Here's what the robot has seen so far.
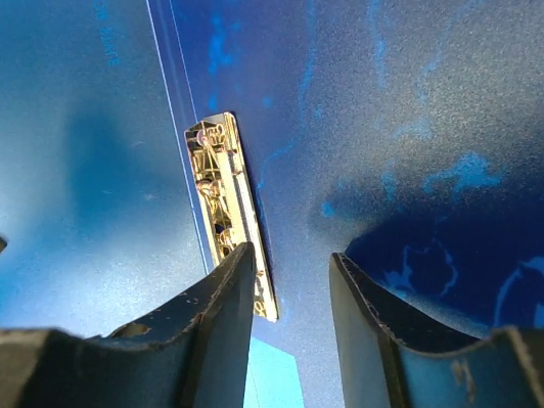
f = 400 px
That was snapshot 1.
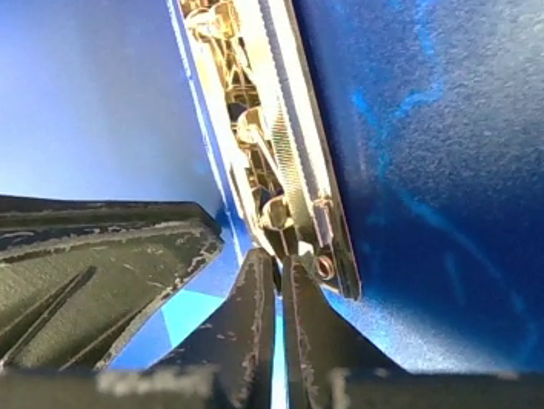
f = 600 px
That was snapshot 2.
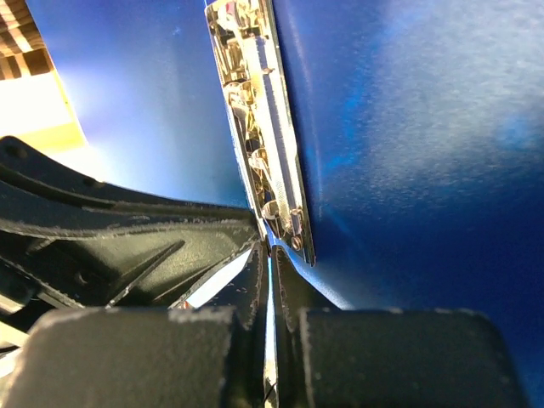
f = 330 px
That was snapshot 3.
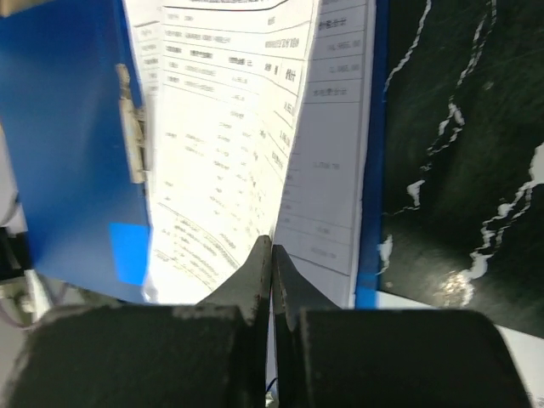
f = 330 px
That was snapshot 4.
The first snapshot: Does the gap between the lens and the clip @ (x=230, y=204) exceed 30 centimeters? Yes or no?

No

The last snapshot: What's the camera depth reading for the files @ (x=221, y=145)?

23.1 centimeters

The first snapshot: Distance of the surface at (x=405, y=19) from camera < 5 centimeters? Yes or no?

No

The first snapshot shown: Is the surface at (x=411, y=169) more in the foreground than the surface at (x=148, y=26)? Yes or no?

Yes

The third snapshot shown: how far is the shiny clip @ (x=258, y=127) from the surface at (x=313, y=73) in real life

3.3 centimeters

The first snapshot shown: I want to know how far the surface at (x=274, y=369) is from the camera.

20.8 centimeters

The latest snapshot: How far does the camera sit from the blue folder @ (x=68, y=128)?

36.9 centimeters

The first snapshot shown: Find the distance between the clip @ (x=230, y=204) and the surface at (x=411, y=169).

9.4 centimeters

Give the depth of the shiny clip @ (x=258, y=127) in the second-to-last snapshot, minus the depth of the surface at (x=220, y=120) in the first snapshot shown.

-5.8 centimeters

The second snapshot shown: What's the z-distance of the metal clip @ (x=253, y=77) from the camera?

13.4 centimeters

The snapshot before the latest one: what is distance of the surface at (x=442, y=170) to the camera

7.4 centimeters

